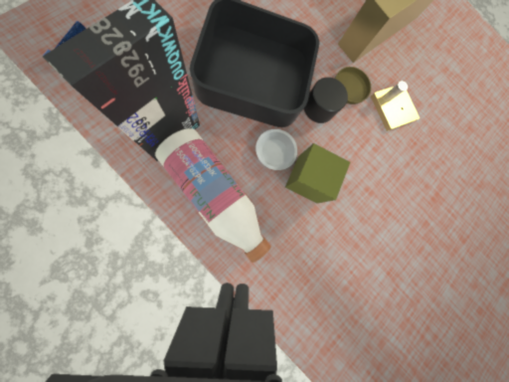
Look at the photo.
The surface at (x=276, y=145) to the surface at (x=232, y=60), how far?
about 14.4 centimetres
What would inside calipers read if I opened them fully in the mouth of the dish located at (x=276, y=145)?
about 5.0 centimetres
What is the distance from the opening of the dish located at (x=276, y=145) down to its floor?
about 1.1 centimetres
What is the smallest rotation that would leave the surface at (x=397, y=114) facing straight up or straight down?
about 1°
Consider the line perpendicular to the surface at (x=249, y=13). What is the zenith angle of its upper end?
about 90°
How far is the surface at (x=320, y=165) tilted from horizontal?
about 0°
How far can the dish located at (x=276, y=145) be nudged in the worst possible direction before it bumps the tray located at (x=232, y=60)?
about 1.0 centimetres
